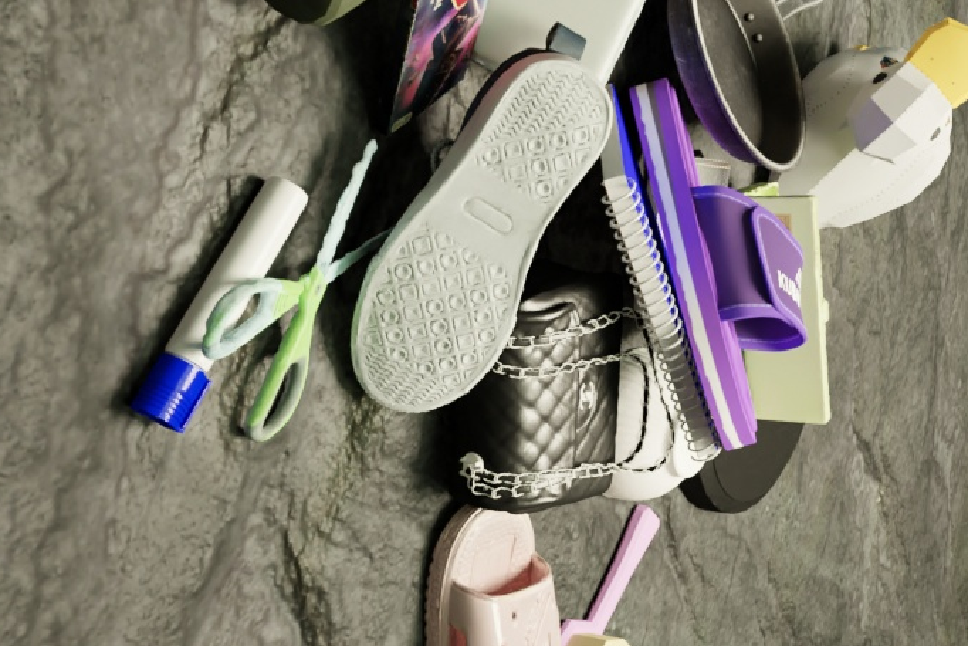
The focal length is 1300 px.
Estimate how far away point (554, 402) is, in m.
0.77
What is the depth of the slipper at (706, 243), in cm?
88.1
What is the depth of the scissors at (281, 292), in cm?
67.9
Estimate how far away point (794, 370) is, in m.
1.02
